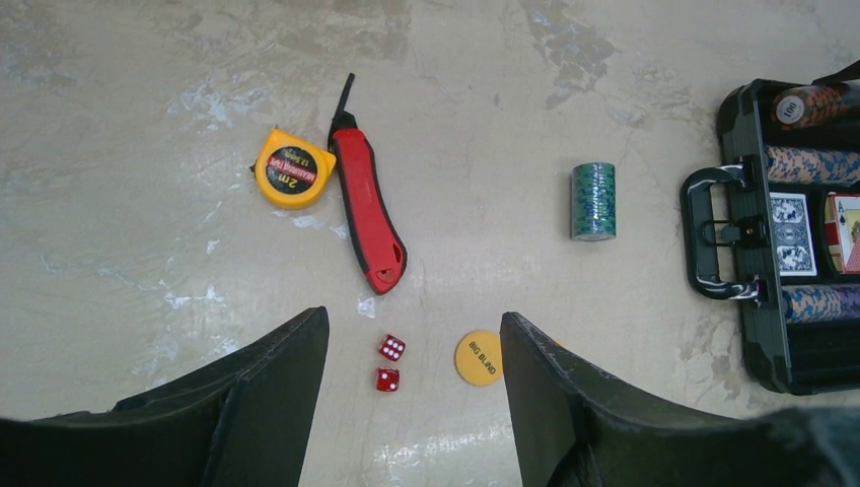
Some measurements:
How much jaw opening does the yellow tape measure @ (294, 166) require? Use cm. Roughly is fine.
Something like 6 centimetres.
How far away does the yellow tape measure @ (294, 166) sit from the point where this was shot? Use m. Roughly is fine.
0.35 metres.
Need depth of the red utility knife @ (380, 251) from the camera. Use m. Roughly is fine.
About 0.36 metres.
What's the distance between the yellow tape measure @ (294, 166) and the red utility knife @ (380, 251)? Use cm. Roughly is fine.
approx 10 centimetres
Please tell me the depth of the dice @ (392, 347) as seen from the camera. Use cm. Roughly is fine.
That's 36 centimetres.
